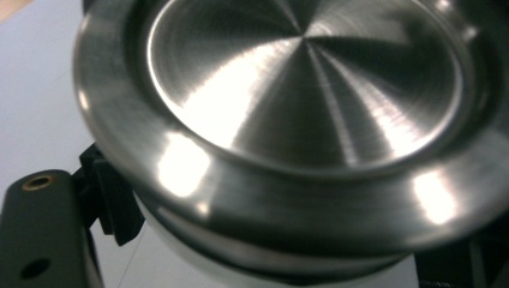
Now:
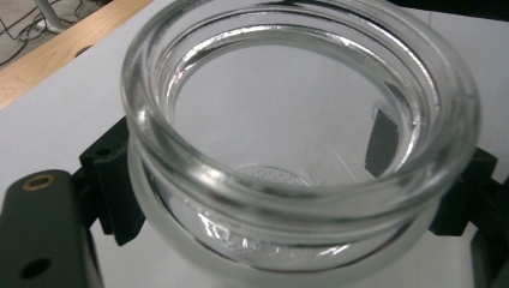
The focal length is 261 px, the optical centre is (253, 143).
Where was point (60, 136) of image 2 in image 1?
out of view
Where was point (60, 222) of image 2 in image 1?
on the gripper
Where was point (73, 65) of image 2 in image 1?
out of view
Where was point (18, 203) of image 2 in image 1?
on the gripper
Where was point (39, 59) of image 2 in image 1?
out of view
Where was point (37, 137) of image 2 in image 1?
out of view
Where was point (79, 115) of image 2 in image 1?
out of view
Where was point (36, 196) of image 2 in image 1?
on the gripper
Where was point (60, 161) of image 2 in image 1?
out of view
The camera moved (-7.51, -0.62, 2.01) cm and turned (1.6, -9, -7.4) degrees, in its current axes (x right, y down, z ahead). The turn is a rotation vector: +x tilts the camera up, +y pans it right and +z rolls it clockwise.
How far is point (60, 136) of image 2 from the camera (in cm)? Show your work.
Match in image 1: out of view, so can't triangulate
Depth by eye ≈ 24.2 cm
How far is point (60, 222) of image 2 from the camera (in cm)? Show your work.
Match in image 1: it moves with the camera, so can't triangulate
Depth by eye ≈ 5.5 cm
